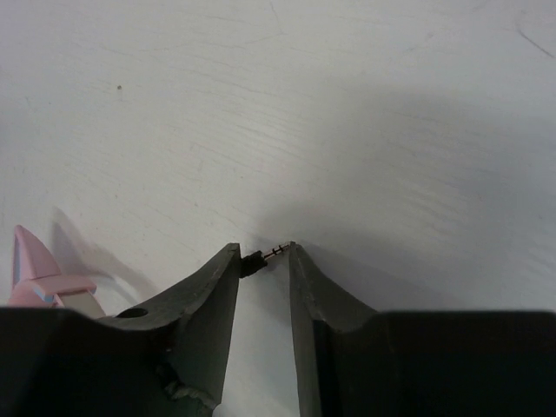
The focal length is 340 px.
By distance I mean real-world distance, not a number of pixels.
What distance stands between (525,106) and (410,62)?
0.041 m

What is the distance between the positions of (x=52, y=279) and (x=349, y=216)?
0.609 feet

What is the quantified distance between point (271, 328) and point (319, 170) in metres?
0.077

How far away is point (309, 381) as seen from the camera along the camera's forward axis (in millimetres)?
58

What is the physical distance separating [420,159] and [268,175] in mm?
66

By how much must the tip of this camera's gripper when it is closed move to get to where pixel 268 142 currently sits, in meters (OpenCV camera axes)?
(0.002, -0.050, 0.009)

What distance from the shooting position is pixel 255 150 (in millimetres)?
162

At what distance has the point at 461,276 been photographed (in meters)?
0.119

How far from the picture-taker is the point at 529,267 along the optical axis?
10.8 cm

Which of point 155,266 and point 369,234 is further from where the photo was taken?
point 155,266

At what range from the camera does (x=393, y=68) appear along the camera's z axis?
12.8 cm

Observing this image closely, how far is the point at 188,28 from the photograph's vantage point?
0.182 meters

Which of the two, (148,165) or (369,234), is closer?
(369,234)

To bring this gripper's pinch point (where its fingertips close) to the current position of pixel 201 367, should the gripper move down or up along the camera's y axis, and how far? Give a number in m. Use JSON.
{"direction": "down", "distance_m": 0.017}

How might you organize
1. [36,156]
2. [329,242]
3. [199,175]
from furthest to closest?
[36,156]
[199,175]
[329,242]

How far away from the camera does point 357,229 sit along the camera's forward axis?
0.451 ft

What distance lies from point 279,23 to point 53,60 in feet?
0.659

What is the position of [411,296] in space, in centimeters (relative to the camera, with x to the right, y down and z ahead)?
(5.0, 3.1, 12.7)

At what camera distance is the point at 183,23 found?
184mm

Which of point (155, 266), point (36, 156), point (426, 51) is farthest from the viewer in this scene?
point (36, 156)

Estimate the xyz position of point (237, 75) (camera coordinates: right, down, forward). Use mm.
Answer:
(-20, -68, 166)

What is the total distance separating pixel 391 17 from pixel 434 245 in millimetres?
87

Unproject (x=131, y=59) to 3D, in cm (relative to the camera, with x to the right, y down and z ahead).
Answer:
(-9.0, -9.5, 20.8)

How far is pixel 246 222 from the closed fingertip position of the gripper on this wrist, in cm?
2.2

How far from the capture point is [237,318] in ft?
0.560

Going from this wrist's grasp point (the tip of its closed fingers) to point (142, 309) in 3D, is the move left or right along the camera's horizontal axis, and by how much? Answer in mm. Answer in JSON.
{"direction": "left", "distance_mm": 24}

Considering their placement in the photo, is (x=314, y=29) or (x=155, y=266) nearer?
(x=314, y=29)
